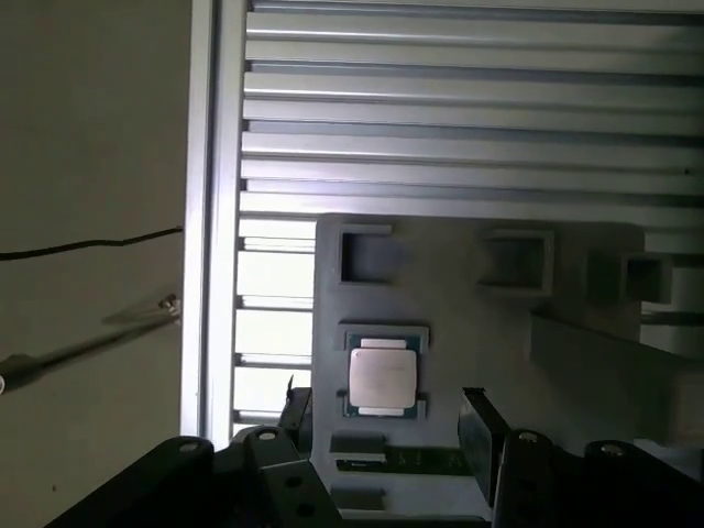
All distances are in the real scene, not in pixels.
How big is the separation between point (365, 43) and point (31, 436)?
53.58 inches

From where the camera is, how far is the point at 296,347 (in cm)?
29.7

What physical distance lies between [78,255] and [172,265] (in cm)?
24.7

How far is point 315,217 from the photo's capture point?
11.58 inches

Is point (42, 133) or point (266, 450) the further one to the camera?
point (42, 133)

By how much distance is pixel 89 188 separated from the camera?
3.649ft

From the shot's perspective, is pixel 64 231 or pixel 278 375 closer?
pixel 278 375

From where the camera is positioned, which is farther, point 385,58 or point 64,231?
point 64,231

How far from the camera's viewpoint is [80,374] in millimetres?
1134

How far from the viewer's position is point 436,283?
0.942 feet

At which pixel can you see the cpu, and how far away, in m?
(382, 377), 0.275 m

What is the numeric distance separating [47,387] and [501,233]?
1301mm

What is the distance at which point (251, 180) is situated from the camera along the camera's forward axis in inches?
11.59

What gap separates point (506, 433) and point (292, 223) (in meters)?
0.213

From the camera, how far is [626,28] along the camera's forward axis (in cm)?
28.5

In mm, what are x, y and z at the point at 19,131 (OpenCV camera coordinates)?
(-861, -356, 1109)

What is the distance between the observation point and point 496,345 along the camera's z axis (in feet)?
0.945

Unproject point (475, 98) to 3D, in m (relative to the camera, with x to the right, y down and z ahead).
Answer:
(0.082, -0.114, 0.289)
